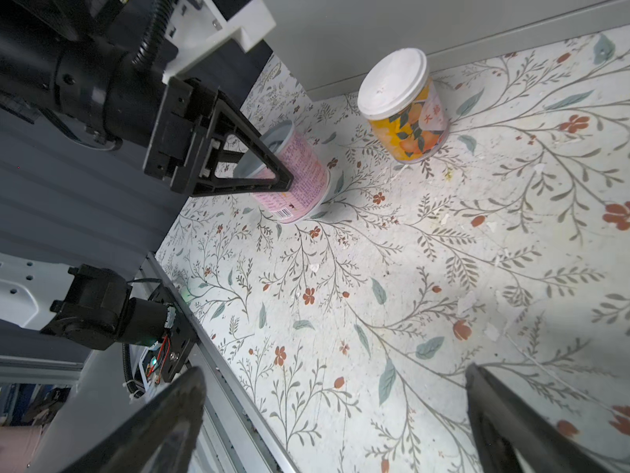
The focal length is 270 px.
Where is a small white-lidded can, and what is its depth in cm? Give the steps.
Position in the image: (399, 104)
Edges: (367, 119), (437, 95)
Apparent span = sqrt((437 - 367)^2 + (119 - 95)^2) = 74 px
True span ≈ 6.2 cm
Depth = focal length * true span / apparent span = 270 * 6.2 / 74 = 22.6 cm
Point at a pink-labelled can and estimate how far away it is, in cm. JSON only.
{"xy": [292, 204], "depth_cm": 24.7}
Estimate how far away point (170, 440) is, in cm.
7.7
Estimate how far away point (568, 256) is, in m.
0.167
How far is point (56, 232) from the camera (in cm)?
55.4
